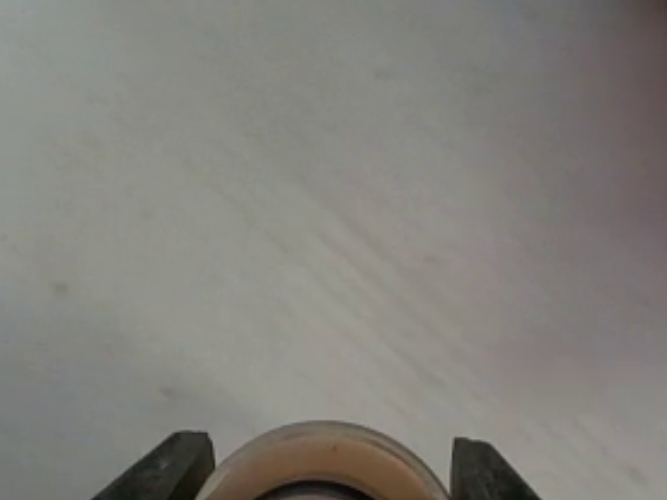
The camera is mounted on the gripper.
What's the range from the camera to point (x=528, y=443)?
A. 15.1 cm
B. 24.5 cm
B
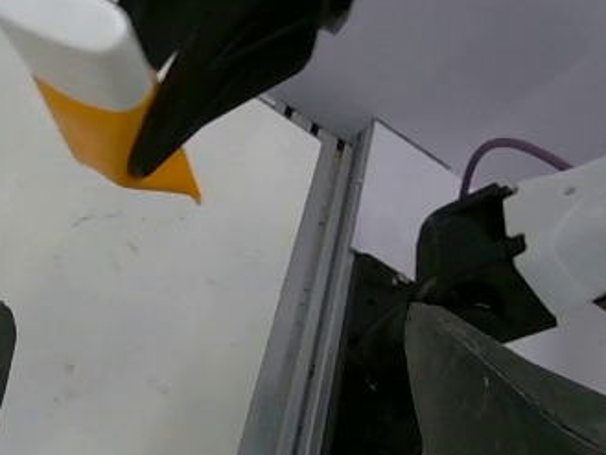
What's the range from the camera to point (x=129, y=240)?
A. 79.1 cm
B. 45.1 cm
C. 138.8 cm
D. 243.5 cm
B
